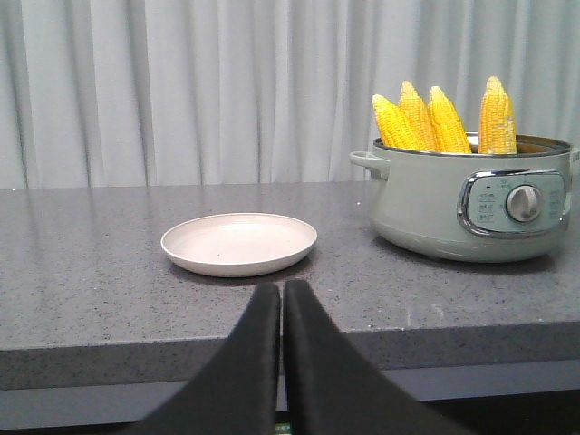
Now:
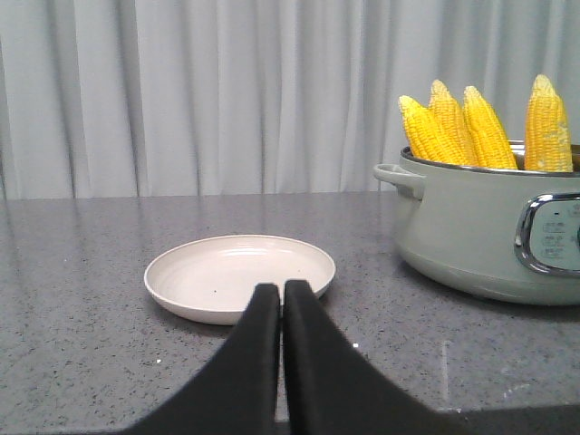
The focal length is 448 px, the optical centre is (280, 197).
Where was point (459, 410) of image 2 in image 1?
[402, 329]
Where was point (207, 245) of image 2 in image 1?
[211, 220]
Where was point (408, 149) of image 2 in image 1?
[380, 139]
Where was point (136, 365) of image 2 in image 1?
[158, 304]
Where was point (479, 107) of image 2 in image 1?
[442, 104]
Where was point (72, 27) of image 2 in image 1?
[89, 34]
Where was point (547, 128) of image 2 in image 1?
[496, 121]
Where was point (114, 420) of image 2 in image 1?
[145, 336]
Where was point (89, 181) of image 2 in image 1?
[103, 172]
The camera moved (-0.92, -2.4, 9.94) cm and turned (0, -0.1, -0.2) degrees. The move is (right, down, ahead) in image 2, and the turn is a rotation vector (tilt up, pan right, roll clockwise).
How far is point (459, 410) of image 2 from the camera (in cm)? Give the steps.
Match in image 1: (402, 329)
Lens distortion: small
With the camera's turn undone = (402, 329) rotated by (0, 0.1, 0.2) degrees = (402, 329)
Parallax in y = 329 - 410 = -81 px
Pixels from centre = 329 - 197 = 132 px
Depth = (focal length * move down - pixels from centre * move ahead) / parallax = (448 * (-2.4) - 132 * 9.94) / (-81) = (-1075.2 - 1312.08) / (-81) = -2387.28 / (-81) = 29.5 cm
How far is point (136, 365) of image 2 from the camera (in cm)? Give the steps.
Match in image 1: (158, 304)
Lens distortion: small
With the camera's turn undone = (158, 304) rotated by (0, 0.1, 0.2) degrees = (158, 304)
Parallax in y = 304 - 365 = -61 px
Pixels from centre = 304 - 197 = 107 px
Depth = (focal length * move down - pixels from centre * move ahead) / parallax = (448 * (-2.4) - 107 * 9.94) / (-61) = (-1075.2 - 1063.58) / (-61) = -2138.78 / (-61) = 35.1 cm
